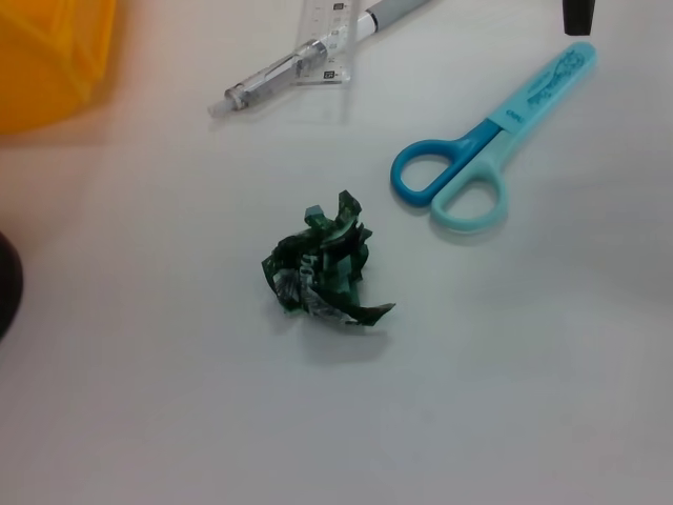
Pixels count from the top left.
From the lens, the point at (x=371, y=448) is about 23.1 centimetres away.
The estimated depth of the point at (x=43, y=295) from the camera is 27.0 centimetres.
In this image, the depth of the point at (x=655, y=327) is roughly 24.5 centimetres.
The distance from the camera to the point at (x=143, y=432) comes out to 24.0 centimetres.
The photo places the point at (x=76, y=324) at a depth of 26.2 centimetres.
The point at (x=202, y=278) is at a depth of 26.8 centimetres.
The range from the camera to the point at (x=363, y=304) is 25.8 centimetres.
